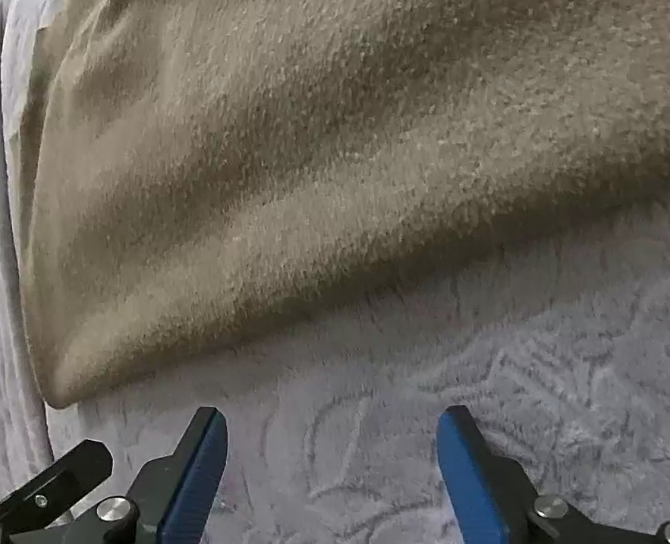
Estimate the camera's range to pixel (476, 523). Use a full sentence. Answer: The camera sees pixel (476, 523) at a depth of 0.08 metres.
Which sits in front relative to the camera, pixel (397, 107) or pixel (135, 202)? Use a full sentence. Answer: Comparing pixel (397, 107) and pixel (135, 202), the smaller distance from the camera belongs to pixel (397, 107).
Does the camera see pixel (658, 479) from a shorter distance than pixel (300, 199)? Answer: Yes.
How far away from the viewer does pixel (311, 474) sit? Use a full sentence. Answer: Pixel (311, 474) has a depth from the camera of 0.15 metres.
